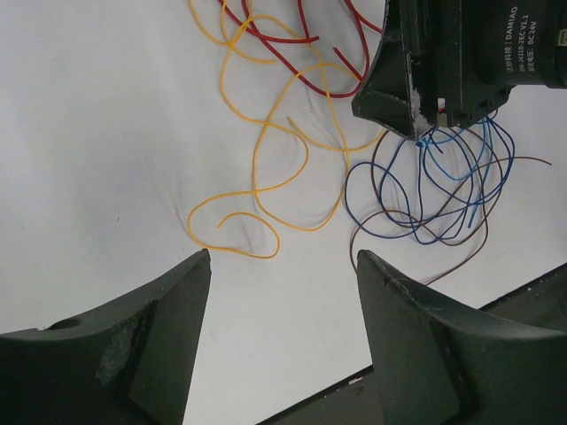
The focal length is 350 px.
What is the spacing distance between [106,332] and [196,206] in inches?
9.06

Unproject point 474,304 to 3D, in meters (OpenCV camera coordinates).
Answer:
(0.208, 0.098, 0.380)

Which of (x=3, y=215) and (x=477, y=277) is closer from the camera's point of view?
(x=3, y=215)

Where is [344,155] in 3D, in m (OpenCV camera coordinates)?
(0.054, -0.057, 0.327)

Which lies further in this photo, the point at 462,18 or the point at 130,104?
the point at 130,104

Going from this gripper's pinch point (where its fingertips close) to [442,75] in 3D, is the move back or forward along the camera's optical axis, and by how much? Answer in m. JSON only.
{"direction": "forward", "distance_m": 0.043}

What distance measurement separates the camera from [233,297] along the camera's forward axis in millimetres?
302

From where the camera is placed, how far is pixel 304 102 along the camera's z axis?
31.4 centimetres

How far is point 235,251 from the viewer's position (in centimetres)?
30.0

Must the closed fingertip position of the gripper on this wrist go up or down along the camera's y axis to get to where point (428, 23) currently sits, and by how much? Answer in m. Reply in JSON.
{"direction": "up", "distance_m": 0.117}

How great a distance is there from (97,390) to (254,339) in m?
0.260

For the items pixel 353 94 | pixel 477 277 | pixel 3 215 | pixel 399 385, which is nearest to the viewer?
pixel 399 385

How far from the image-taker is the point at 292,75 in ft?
1.016

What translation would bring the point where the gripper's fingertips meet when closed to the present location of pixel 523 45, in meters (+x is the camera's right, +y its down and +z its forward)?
(0.113, -0.098, 0.012)

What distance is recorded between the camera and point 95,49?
263mm

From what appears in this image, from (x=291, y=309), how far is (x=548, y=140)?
359 mm

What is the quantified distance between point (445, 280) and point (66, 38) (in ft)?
1.330

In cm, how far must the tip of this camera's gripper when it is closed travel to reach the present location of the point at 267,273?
16.5

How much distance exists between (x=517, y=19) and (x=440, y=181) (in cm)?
21.4

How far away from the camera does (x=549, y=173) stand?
404 mm

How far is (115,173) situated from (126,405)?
0.234 m

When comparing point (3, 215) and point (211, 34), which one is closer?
point (3, 215)

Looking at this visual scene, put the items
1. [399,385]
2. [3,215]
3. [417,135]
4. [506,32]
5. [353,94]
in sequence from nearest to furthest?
1. [399,385]
2. [506,32]
3. [417,135]
4. [3,215]
5. [353,94]

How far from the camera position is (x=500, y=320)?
0.076m

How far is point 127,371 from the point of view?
0.072 metres

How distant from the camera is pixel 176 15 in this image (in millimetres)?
279

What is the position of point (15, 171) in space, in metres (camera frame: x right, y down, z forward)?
(-0.199, -0.032, 0.251)
